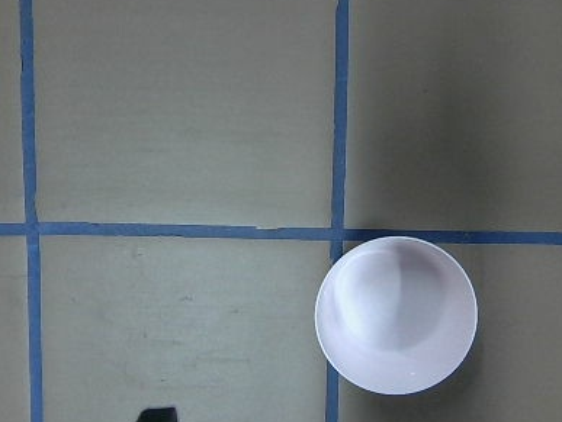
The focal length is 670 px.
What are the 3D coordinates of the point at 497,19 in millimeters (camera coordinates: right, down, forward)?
(164, -146, 496)

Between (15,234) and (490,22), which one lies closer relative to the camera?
(490,22)

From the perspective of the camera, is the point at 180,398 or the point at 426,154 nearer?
the point at 426,154

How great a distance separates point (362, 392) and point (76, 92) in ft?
1.07

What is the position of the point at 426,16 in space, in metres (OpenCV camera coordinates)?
(0.110, -0.148, 0.499)

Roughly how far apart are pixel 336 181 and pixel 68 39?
231 millimetres

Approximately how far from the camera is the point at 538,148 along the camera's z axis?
50.9cm

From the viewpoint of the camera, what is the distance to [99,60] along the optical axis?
0.52 m

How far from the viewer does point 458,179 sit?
0.52m

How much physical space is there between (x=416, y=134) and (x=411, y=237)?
81mm

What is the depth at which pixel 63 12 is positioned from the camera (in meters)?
0.52

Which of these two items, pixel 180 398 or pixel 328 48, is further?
pixel 180 398

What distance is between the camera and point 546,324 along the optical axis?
53.0cm

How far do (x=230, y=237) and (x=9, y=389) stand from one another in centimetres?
22.0

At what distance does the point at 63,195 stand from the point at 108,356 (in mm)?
134

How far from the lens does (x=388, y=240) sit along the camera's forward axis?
488 mm

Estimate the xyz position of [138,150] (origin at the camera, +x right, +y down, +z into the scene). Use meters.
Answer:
(-0.110, -0.048, 0.530)

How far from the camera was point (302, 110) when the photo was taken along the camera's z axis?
1.695ft

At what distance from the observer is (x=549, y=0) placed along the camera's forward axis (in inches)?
19.32

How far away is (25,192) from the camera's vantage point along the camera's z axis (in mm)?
541

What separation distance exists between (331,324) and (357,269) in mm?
47
